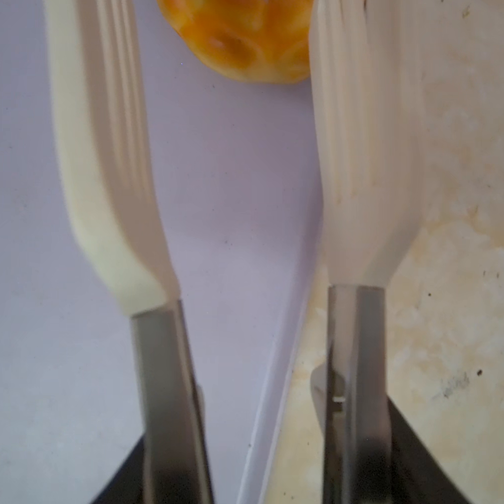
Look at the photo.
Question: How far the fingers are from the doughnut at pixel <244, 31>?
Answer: 5.2 in

